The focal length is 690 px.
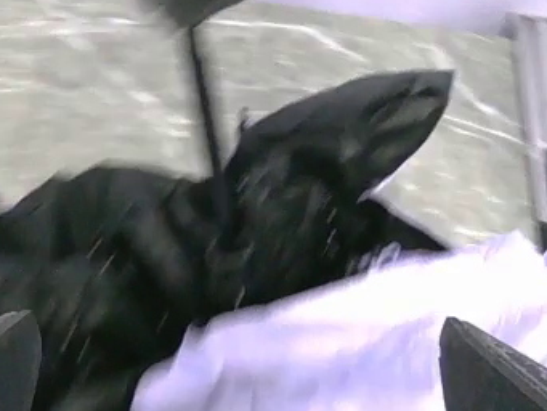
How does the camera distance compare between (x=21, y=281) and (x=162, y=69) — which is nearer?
(x=21, y=281)

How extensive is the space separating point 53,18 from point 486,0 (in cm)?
44.8

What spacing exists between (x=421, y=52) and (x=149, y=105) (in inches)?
11.05

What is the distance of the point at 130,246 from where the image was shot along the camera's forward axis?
1.249 feet

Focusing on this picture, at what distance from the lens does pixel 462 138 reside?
0.65m

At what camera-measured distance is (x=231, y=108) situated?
64.8 centimetres

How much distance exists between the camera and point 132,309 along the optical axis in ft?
1.22

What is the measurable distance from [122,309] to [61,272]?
1.47 inches

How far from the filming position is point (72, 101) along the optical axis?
2.084 feet

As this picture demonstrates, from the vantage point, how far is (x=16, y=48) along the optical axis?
669 mm

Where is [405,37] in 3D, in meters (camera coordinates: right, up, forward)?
(0.135, 0.171, 0.725)

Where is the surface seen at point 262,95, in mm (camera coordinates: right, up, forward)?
(-10, 102, 660)

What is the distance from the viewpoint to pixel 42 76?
651mm

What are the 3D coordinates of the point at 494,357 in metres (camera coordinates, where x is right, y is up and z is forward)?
(0.037, -0.026, 0.115)

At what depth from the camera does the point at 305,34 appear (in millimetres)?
716

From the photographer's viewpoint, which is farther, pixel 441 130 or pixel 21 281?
pixel 441 130

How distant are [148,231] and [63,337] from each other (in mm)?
73

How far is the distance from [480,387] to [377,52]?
0.62 metres

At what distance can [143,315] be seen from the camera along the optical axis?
376 mm

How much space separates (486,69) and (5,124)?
1.523ft
